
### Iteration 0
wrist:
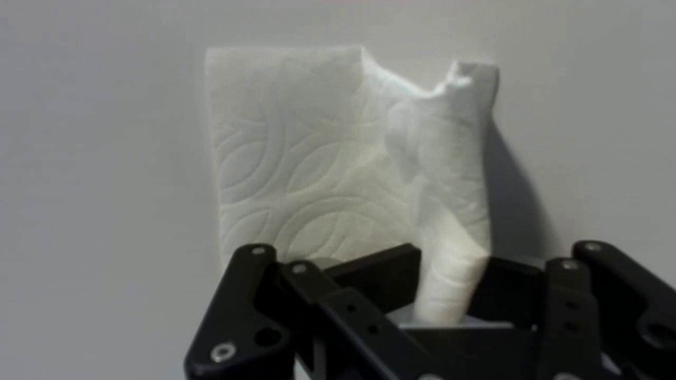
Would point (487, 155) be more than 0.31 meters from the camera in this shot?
no
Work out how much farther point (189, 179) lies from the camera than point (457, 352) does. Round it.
about 0.06 meters

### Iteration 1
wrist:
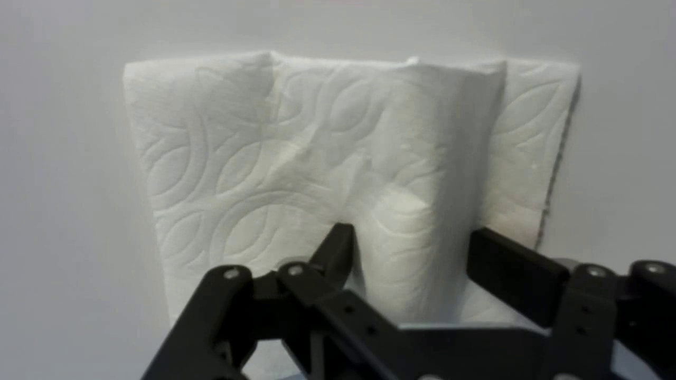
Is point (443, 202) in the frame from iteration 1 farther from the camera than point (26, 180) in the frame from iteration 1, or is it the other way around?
point (26, 180) in the frame from iteration 1
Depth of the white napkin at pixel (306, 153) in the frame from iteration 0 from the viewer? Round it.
about 0.14 meters
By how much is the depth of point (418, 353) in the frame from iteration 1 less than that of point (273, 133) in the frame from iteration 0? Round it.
0.06 meters
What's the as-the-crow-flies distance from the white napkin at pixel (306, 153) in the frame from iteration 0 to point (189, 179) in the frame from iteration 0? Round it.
about 0.04 meters
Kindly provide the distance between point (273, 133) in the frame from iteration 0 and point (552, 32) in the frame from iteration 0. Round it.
about 0.10 meters
